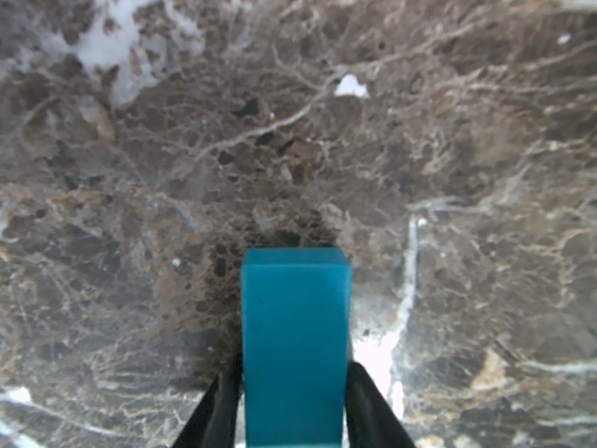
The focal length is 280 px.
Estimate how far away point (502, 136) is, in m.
0.08
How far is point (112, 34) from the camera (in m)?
0.07
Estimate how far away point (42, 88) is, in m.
0.08
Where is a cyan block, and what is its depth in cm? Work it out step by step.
Pixel: (295, 282)
Edge pixels: (244, 362), (347, 362)
Span in the image = 347 − 244 = 103 px
Actual span ≈ 2.9 cm
Distance from the camera = focal length × actual span / span in the image = 280 × 2.9 / 103 = 7.9 cm
